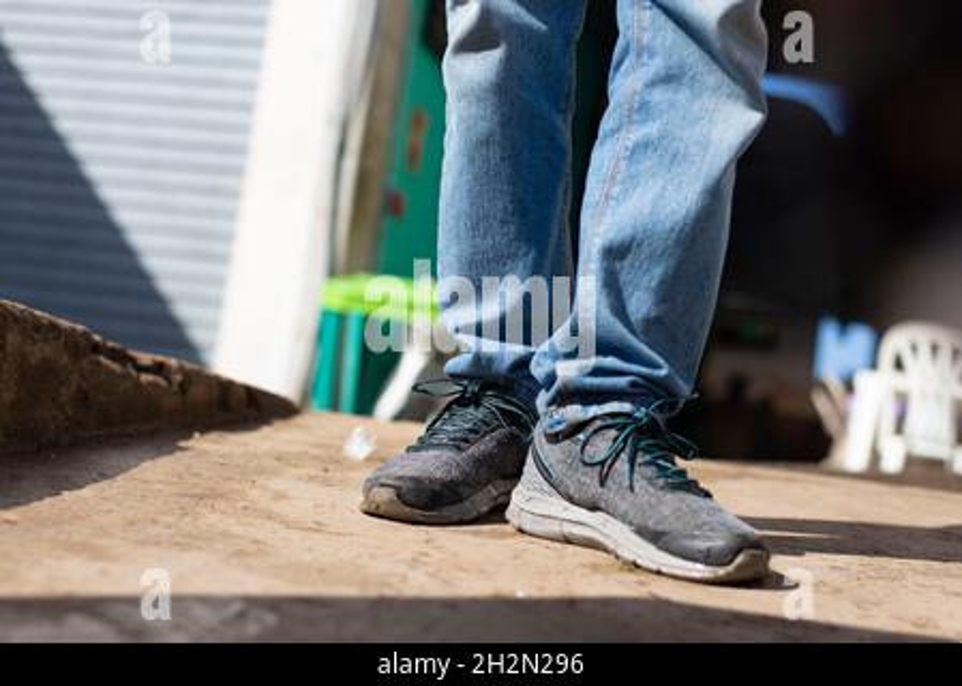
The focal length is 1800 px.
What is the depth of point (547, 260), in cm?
205.5
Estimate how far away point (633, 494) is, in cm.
179.3
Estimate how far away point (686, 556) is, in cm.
170.9
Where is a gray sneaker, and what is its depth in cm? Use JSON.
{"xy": [633, 500], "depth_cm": 178.7}
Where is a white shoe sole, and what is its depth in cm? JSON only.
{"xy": [615, 537], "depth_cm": 178.7}
